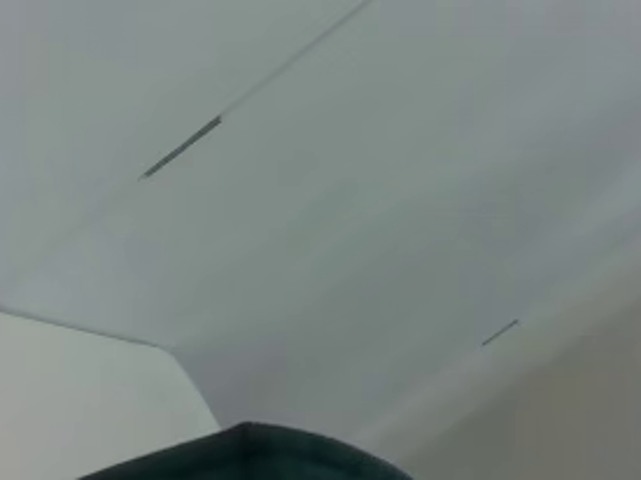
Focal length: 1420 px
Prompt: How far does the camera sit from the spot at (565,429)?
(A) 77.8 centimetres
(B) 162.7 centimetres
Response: B

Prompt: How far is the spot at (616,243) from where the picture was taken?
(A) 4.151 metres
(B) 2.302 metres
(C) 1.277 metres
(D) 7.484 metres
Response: C

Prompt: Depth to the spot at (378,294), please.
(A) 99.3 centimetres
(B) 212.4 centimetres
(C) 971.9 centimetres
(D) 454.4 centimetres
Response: A

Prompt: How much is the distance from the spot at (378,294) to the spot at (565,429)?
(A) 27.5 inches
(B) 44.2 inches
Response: A

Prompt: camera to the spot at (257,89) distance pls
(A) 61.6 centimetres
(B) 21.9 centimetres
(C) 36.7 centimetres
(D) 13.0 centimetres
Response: A

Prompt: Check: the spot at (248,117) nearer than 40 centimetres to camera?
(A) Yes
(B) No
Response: B

